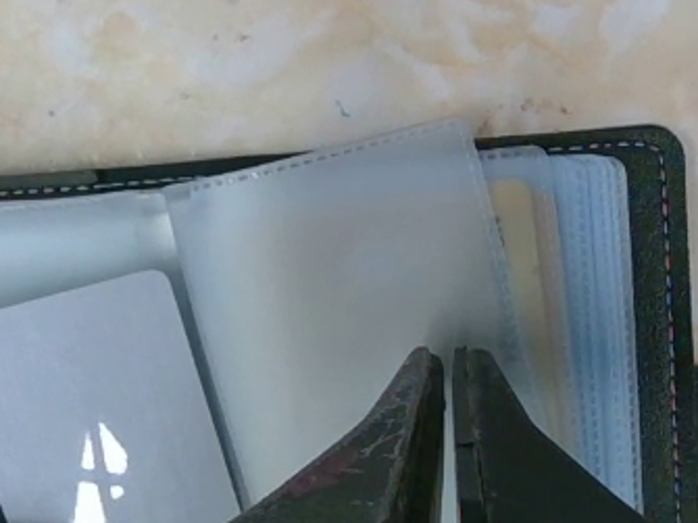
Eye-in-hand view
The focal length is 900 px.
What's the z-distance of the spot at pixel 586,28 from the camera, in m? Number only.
0.146
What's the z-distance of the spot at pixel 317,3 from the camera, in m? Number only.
0.159
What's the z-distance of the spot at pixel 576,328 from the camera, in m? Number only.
0.151
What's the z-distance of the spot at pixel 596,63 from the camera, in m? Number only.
0.147
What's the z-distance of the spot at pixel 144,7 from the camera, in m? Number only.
0.168
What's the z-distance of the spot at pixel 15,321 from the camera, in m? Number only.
0.155
